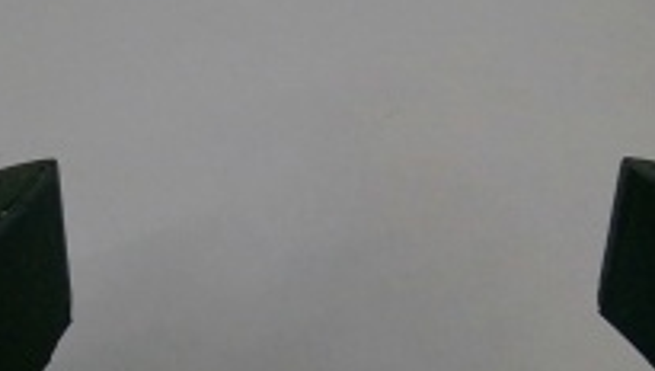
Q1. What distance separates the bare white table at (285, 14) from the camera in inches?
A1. about 8 in

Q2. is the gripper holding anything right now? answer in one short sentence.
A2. no, there's nothing between its fingers.

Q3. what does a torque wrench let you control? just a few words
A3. how tightly a bolt is turned

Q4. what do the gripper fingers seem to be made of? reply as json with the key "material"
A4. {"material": "plastic or rubber"}

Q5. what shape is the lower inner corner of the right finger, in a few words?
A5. angled, like a cut-off corner

